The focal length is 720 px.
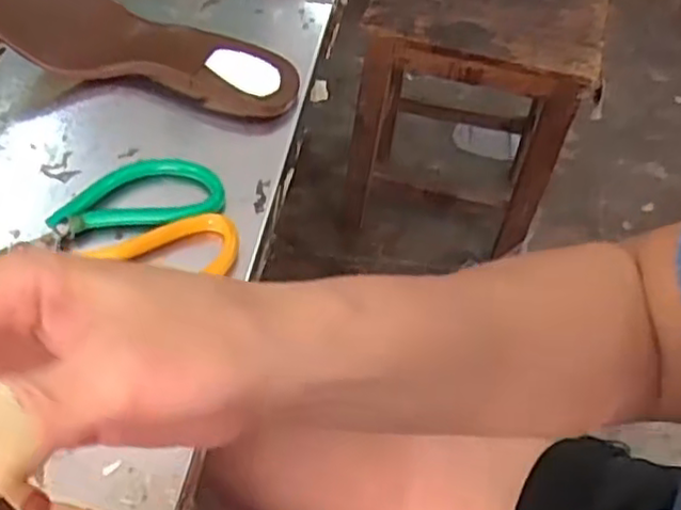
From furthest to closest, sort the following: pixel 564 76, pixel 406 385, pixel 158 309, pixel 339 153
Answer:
pixel 339 153 > pixel 564 76 > pixel 406 385 > pixel 158 309

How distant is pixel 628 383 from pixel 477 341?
0.287 ft

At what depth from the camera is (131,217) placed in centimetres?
41.8

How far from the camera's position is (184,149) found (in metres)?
0.462

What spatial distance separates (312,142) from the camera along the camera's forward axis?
1459mm

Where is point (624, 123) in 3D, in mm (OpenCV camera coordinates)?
(590, -277, 1544)

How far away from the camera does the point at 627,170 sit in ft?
4.932

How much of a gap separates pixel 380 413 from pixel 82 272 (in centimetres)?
12.1

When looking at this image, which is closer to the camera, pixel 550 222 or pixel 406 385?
pixel 406 385

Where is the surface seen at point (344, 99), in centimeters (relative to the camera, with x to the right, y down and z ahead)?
(0.7, -32.5, 148.6)

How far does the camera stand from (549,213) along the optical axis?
1.372m

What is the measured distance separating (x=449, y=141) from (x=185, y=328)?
53.78 inches

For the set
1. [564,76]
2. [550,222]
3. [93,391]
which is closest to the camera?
[93,391]

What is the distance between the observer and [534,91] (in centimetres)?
98.7

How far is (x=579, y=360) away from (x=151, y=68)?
1.125ft

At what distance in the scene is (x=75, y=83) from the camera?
48.9cm

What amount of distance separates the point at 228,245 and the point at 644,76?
1.440 metres

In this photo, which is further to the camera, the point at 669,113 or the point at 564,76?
the point at 669,113

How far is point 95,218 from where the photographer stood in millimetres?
412

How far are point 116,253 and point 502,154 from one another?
1.190m

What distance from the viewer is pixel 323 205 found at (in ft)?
4.370

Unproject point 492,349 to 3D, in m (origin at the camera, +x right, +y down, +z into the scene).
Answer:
(0.057, 0.035, 0.281)

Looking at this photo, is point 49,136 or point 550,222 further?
point 550,222
